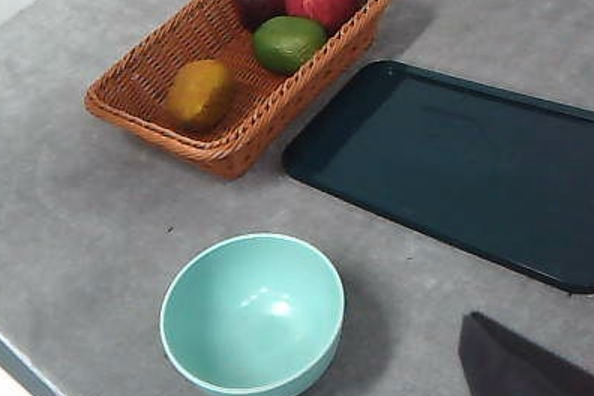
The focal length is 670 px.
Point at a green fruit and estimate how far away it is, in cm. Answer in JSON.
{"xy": [287, 41], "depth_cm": 62.4}
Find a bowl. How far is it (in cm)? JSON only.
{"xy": [251, 317], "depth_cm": 48.1}
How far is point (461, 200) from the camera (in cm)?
51.1
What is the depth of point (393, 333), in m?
0.455
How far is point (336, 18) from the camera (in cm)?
64.3
